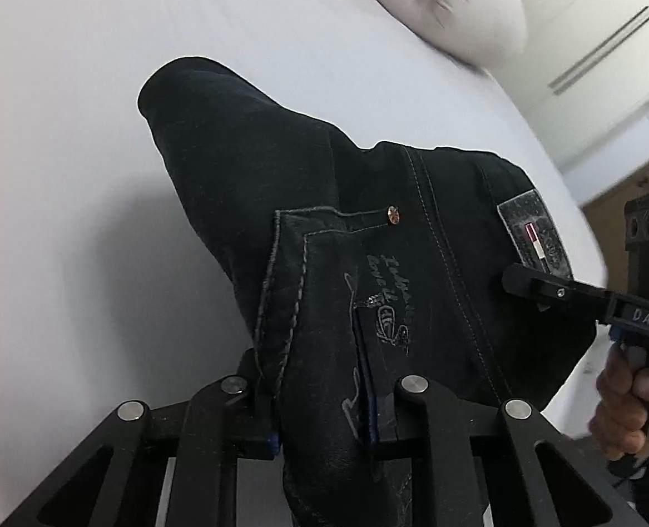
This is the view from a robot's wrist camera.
Report the depth difference of the white bed at (55,149) with respect to pixel (46,359).
Options: 40 millimeters | 20 millimeters
40 millimeters
Report the depth difference of pixel (100,391) with respect to pixel (348,365).
Options: 147 millimeters | 46 millimeters | 68 millimeters | 100 millimeters
68 millimeters
Report the depth difference of pixel (332,89) with respect to pixel (104,355).
Options: 1236 millimeters | 563 millimeters | 256 millimeters | 2715 millimeters
256 millimeters
depth from camera for pixel (57,306)
Options: 245 millimeters | 157 millimeters | 384 millimeters
157 millimeters
Please tell me the depth of pixel (45,163) as seen from the camera.
Options: 176 millimeters | 368 millimeters
176 millimeters
How far are pixel (45,163) and the white bed at (55,149) from each other? A rough figure will do.
14 millimeters
